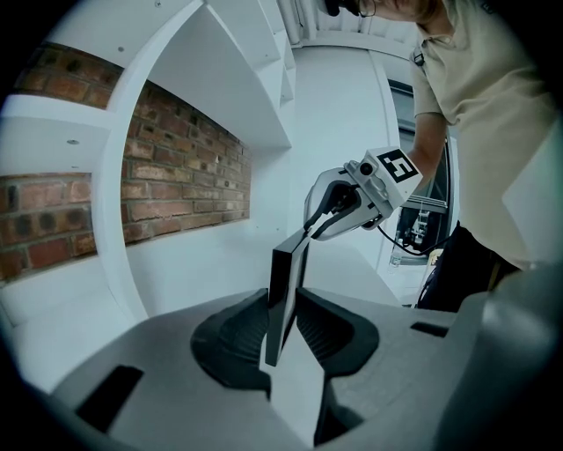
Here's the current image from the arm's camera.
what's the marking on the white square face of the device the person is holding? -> it's a blocky black and white pattern, like a square tracking marker.
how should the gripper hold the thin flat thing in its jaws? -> gently but firmly, by its flat sides
Is the spot at (176, 168) less than 600 mm out from the lens? -> Yes
Which is closer to the camera if you compare the surface at (167, 287) and the surface at (298, 345)? Answer in a sentence. -> The surface at (298, 345) is closest.
Check whether the distance from the camera to the surface at (337, 203) is below 90 mm. -> No
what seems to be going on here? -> passing a flat object between grippers
Compute the depth of the surface at (306, 112) in camera coordinates. Answer in a sentence. -> Its depth is about 790 mm.
